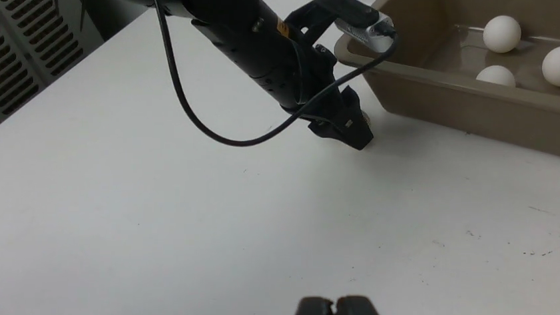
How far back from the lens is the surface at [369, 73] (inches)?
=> 24.3 inches.
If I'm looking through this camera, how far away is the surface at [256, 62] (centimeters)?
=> 50.5 centimeters.
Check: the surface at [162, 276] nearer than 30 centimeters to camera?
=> No.
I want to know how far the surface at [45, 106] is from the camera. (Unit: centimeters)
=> 89.5 centimeters.
